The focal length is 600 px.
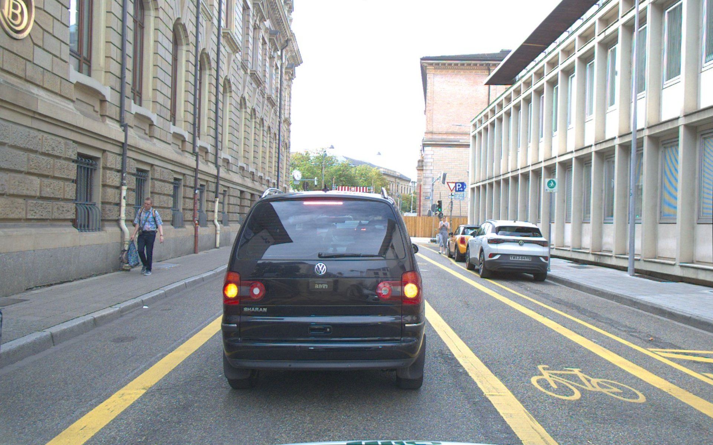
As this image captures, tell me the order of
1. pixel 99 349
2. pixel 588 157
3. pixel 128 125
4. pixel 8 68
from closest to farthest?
pixel 99 349, pixel 8 68, pixel 128 125, pixel 588 157

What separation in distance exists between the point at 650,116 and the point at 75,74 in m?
15.3

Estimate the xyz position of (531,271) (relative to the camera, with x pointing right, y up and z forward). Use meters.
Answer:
(4.65, -1.37, 16.51)

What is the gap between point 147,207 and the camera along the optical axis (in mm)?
14160

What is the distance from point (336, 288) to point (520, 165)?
28049 millimetres

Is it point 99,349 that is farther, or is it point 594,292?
point 594,292

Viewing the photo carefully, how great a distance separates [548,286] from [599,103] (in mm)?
9020

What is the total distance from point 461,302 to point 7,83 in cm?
863

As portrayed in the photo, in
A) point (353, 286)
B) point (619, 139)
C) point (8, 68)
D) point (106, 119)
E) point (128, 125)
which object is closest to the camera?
point (353, 286)

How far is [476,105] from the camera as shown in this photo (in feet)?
211

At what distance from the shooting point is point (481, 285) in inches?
583

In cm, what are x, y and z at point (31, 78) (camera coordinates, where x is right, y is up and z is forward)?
(-586, 237, 1063)

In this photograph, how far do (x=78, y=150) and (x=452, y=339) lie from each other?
896cm

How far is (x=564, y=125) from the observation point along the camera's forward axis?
25358mm

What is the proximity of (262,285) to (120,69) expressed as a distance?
12.0 m

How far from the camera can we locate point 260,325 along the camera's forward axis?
15.3 feet

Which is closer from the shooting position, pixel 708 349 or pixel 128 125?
pixel 708 349

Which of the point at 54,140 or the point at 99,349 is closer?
the point at 99,349

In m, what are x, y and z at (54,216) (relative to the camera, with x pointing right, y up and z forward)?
(-5.88, 0.05, 11.44)

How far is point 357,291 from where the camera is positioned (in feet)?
15.6

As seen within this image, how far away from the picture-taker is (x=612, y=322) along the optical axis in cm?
991

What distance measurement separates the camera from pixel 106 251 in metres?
13.8

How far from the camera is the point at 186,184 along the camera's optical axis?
20964 millimetres
